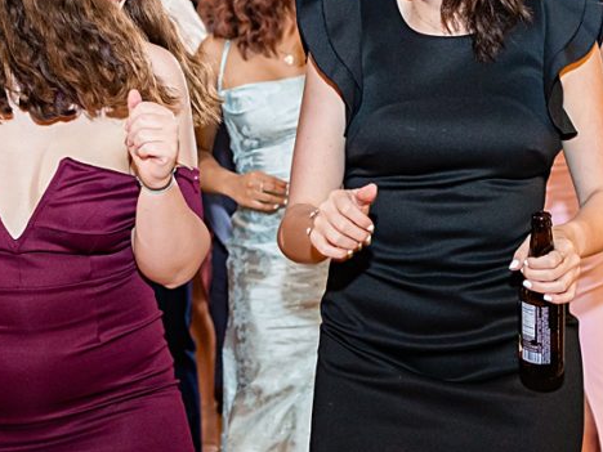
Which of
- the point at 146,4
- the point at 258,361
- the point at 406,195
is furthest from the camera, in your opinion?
the point at 258,361

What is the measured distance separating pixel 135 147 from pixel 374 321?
1.45 ft

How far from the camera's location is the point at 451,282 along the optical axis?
2.02 metres

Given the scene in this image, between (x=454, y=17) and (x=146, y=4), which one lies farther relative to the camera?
(x=146, y=4)

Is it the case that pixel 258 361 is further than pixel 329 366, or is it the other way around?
pixel 258 361

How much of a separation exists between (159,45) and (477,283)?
790mm

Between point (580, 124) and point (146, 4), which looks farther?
point (146, 4)

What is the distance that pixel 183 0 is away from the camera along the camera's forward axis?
404cm

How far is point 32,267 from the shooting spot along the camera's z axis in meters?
2.06

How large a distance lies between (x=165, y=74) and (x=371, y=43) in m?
0.34

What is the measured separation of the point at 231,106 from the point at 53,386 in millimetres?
1485

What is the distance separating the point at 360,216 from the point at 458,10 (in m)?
0.39

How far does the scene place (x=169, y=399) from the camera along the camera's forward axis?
220 centimetres

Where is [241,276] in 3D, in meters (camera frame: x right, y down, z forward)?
(-0.15, 0.13, 3.45)

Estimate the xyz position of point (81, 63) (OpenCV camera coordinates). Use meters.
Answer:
(-0.33, -0.24, 2.03)

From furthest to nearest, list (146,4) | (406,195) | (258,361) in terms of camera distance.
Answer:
(258,361) > (146,4) > (406,195)

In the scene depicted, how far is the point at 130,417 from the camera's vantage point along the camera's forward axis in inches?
84.3

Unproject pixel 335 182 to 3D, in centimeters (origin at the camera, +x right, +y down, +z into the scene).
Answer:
(5, -7, 213)

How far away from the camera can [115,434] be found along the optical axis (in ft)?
6.98

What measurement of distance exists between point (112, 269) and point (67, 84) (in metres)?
0.30

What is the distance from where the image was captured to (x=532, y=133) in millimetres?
2016

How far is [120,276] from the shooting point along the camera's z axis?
84.3 inches

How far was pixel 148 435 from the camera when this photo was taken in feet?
7.07
